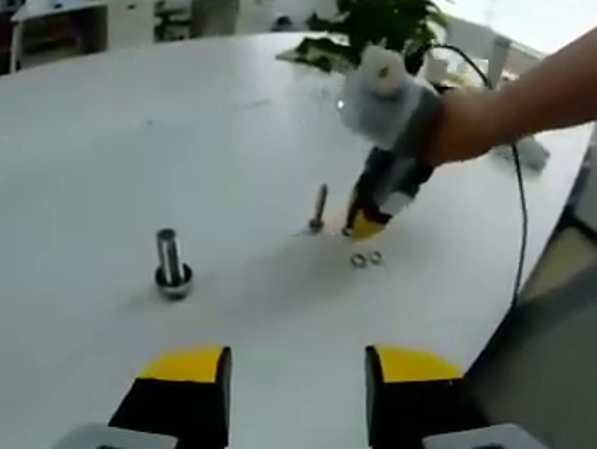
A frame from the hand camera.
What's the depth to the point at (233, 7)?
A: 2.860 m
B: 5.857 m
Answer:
A: 2.860 m
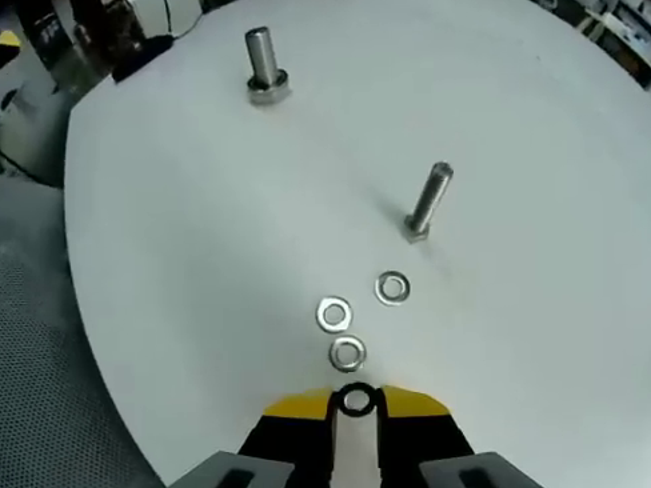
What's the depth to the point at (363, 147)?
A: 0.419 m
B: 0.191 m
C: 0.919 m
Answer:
B: 0.191 m
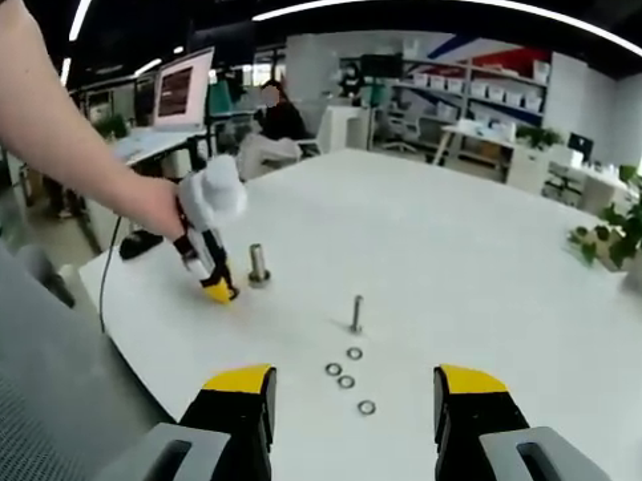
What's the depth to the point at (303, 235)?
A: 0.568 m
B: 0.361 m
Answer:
A: 0.568 m
